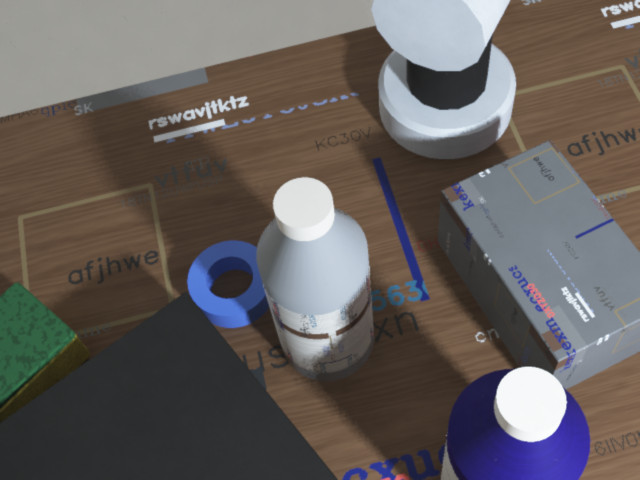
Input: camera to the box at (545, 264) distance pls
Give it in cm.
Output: 53.2 centimeters
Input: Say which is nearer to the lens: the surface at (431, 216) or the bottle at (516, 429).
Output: the bottle at (516, 429)
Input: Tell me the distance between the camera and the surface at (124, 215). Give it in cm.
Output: 65.5 centimeters
